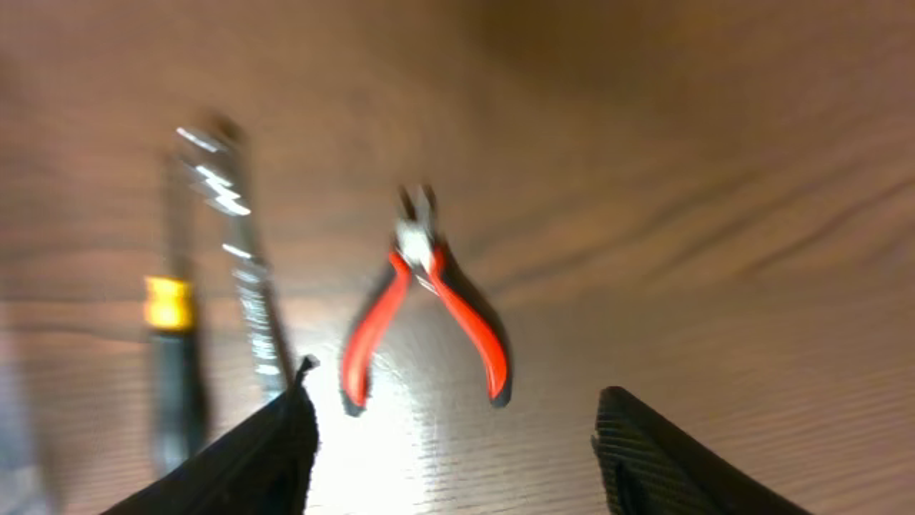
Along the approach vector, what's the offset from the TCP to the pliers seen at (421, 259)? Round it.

14 centimeters.

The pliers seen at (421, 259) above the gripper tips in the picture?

Yes.

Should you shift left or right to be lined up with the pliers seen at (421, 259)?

Left.

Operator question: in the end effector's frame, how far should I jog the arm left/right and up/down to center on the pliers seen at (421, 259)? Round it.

Left 2 centimeters; down 3 centimeters.

